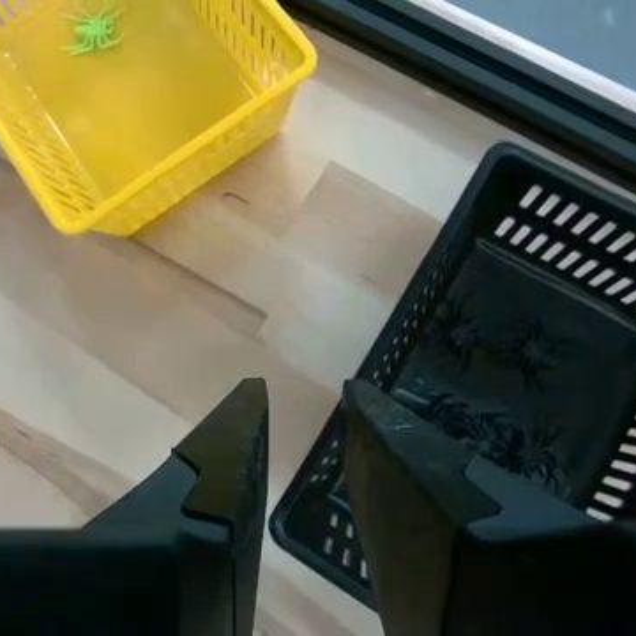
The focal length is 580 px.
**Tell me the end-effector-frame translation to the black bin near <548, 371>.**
The fingertips will meet the black bin near <548, 371> after a gripper-frame move of 104 millimetres right, 47 millimetres down and 112 millimetres forward.

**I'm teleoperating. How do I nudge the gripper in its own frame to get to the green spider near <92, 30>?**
The fingertips need to go 93 millimetres left, 87 millimetres up and 211 millimetres forward.

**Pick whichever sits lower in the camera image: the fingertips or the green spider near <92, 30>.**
The fingertips are lower in the camera image.

